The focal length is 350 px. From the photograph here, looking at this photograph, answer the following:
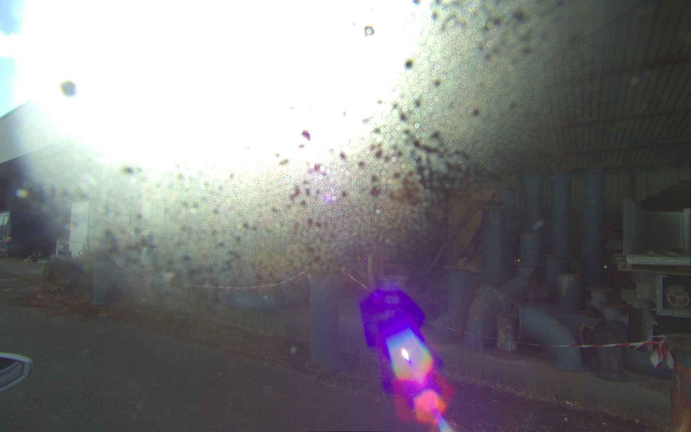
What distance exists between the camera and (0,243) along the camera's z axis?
56.4 feet

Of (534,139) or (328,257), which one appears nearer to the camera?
(328,257)

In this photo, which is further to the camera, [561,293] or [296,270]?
[296,270]

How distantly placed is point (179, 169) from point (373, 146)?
12.2 metres

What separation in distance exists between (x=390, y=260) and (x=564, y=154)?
25.8ft

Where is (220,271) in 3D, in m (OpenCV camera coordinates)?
(-2.27, 0.85, 6.39)

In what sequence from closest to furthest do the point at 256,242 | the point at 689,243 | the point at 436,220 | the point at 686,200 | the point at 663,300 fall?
the point at 663,300 < the point at 689,243 < the point at 256,242 < the point at 686,200 < the point at 436,220

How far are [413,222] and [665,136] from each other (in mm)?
10761

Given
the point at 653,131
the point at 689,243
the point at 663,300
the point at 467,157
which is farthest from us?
the point at 467,157

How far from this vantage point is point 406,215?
19.7m

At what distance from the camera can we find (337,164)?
16.9 meters

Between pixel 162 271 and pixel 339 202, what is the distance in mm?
14830

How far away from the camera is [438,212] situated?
18680 millimetres

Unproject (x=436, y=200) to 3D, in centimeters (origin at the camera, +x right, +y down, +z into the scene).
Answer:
(479, -113, 1875)

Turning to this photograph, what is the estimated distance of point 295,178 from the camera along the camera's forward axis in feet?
67.0

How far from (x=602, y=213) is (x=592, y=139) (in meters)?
7.46

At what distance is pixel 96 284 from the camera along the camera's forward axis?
22.8 ft

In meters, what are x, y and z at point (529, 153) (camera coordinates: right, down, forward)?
(7.11, -2.56, 13.65)

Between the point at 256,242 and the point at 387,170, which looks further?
the point at 387,170

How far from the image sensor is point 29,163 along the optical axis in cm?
2130

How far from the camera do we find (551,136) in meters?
11.9

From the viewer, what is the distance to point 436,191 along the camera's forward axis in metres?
18.8

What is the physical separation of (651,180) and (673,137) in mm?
3318
